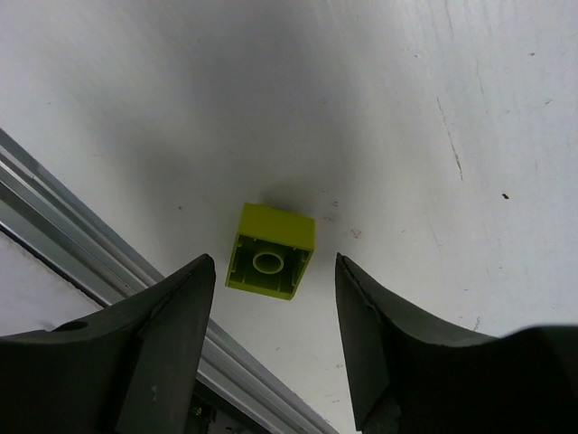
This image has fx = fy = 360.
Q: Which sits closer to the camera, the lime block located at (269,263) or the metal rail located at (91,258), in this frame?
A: Closer: the lime block
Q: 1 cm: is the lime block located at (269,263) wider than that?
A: Yes
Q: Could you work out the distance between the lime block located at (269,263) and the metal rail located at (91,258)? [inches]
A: Looks like 4.1 in.
